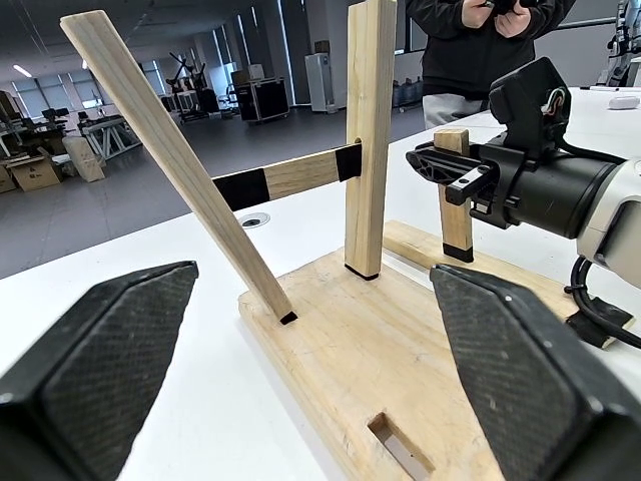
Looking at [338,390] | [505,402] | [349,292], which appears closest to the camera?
[505,402]

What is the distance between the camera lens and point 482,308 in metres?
0.07

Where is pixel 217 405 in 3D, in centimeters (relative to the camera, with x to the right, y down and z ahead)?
(-7.5, 10.8, 22.2)

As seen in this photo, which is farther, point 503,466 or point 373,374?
point 373,374

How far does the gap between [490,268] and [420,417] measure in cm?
17.6

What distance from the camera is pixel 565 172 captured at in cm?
19.5

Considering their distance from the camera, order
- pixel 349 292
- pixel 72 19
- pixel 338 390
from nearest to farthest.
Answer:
pixel 72 19, pixel 338 390, pixel 349 292

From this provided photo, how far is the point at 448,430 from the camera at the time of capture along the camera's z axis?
6.42 inches

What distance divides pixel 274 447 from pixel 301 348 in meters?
0.06

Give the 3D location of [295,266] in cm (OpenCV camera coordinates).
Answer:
(-3.1, 1.1, 36.6)

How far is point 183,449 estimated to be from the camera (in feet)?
0.65

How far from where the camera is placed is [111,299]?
0.208 ft

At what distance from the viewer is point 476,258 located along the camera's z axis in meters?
0.30

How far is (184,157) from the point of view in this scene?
172 millimetres

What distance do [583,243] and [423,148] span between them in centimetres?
14.5

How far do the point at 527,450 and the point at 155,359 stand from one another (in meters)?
0.08

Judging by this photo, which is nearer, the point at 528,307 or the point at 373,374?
the point at 528,307

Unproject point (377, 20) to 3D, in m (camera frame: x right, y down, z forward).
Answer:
(0.039, -0.164, 0.211)

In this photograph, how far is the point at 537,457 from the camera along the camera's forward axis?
0.170 feet

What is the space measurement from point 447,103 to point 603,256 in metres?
1.04

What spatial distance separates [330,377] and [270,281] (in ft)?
0.26

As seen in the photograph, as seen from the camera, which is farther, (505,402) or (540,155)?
(540,155)

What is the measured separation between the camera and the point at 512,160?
0.21 meters
